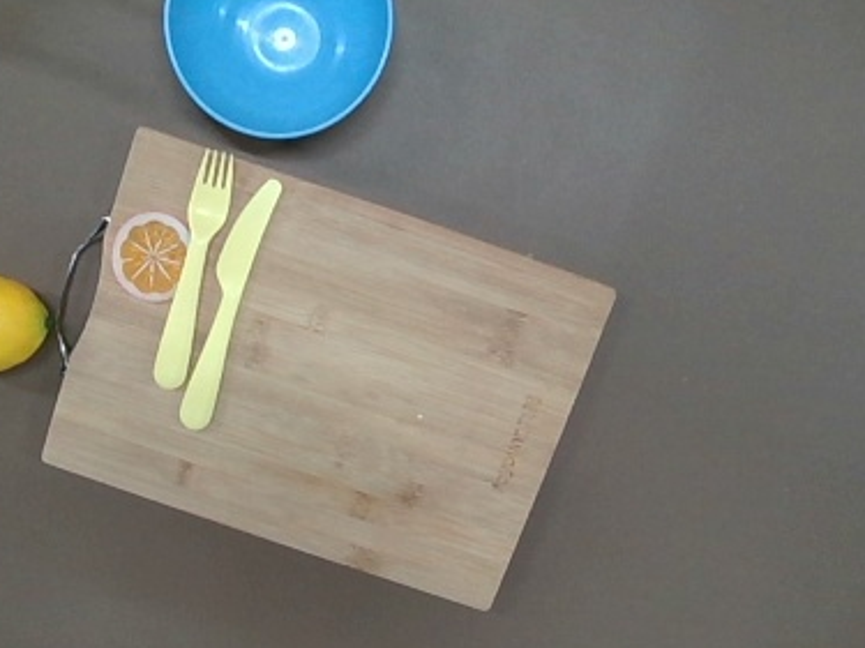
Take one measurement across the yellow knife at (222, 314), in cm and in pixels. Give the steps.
True size ≈ 16.7 cm
Edge pixels: (188, 428), (261, 187)
Size in the image = √((261 - 188)² + (428 - 187)²) = 252 px
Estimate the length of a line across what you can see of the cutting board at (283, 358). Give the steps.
True size ≈ 32.4 cm
Edge pixels: (95, 293), (553, 452)
Size in the image = √((553 - 95)² + (452 - 293)²) = 485 px
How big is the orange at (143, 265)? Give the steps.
True size ≈ 5.6 cm
Edge pixels: (134, 294), (161, 213)
Size in the image = √((161 - 134)² + (294 - 213)²) = 85 px
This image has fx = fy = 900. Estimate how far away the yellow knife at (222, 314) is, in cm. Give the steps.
Distance from the camera = focal length × true size / size in the image = 900 × 16.7 / 252 = 59.6 cm
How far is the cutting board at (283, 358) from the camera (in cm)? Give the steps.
Distance from the camera = focal length × true size / size in the image = 900 × 32.4 / 485 = 60.1 cm
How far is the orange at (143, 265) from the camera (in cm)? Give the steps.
Distance from the camera = focal length × true size / size in the image = 900 × 5.6 / 85 = 59.3 cm
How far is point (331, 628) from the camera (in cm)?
63.9
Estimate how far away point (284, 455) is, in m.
0.609
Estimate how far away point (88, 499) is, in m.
0.631
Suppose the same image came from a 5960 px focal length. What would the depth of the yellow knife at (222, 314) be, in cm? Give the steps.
Distance from the camera = focal length × true size / size in the image = 5960 × 16.7 / 252 = 395.0 cm
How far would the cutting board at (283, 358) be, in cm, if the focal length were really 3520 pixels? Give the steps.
Distance from the camera = focal length × true size / size in the image = 3520 × 32.4 / 485 = 235.2 cm
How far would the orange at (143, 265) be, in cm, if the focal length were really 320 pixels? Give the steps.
Distance from the camera = focal length × true size / size in the image = 320 × 5.6 / 85 = 21.1 cm
